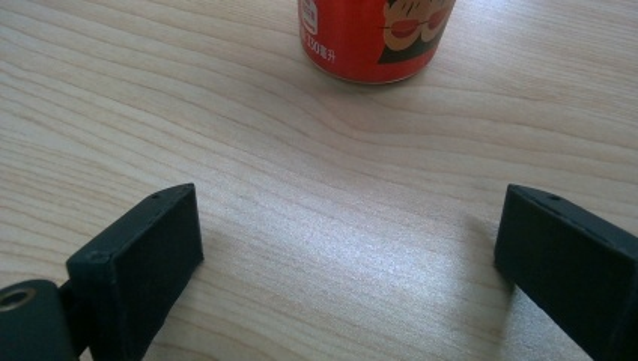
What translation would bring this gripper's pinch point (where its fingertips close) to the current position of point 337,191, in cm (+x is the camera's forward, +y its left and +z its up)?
(-0.3, 0.2, 0.3)

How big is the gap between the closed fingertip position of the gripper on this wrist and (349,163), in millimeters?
13

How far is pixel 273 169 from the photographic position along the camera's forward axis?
0.370 ft

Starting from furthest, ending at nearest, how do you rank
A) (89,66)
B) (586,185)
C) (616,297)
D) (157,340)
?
1. (89,66)
2. (586,185)
3. (157,340)
4. (616,297)

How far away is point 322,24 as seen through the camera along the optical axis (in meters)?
0.11

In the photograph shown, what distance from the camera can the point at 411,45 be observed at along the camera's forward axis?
0.365 ft

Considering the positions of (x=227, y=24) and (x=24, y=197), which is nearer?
(x=24, y=197)

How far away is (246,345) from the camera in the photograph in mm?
88

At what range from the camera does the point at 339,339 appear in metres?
0.09

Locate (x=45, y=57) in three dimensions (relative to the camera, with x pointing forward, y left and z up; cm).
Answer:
(13.7, 11.5, 5.2)

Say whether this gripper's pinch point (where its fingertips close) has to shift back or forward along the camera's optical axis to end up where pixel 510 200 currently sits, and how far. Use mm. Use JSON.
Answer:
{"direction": "back", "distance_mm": 34}

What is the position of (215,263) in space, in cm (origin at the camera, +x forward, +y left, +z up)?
(9.8, 3.1, -2.5)

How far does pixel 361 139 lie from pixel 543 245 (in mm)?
65

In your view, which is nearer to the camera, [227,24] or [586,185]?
[586,185]

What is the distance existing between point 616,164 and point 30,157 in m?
0.21

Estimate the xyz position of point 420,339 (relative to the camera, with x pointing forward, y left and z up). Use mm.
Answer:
(89, -28, -44)

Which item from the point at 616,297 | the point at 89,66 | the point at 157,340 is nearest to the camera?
the point at 616,297

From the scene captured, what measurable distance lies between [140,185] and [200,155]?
0.02 m

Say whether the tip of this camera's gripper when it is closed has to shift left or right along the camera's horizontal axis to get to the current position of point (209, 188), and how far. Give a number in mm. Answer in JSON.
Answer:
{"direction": "left", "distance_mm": 45}

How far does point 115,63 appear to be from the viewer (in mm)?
136

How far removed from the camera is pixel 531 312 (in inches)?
3.63

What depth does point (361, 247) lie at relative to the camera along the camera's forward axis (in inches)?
3.96

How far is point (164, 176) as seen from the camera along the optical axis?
112 mm

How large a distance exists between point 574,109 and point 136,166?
164mm

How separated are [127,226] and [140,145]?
61 millimetres

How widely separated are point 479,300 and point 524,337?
14 mm

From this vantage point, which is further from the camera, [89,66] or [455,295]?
[89,66]
